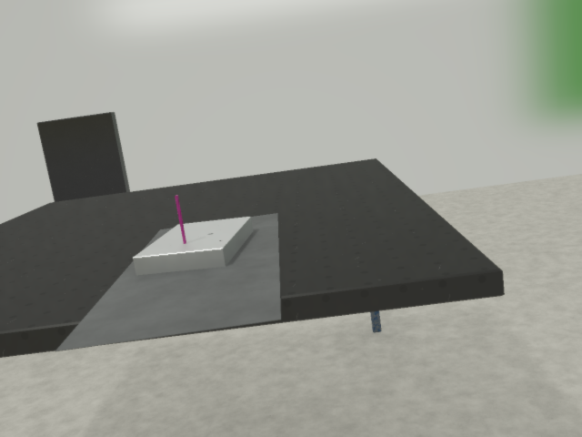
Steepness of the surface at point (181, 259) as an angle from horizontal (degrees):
90
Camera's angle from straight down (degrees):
78
